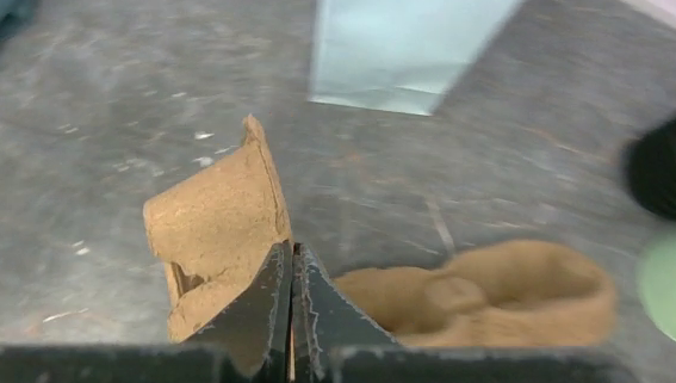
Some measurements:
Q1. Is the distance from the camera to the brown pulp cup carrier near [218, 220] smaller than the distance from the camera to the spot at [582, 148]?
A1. yes

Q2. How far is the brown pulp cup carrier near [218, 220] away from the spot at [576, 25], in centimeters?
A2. 49.9 cm

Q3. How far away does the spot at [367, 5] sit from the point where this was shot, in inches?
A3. 13.0 in

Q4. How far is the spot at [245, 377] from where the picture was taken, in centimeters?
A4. 4.0 cm

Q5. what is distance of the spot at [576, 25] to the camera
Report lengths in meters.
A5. 0.534 m

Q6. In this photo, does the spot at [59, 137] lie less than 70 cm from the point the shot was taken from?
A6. yes

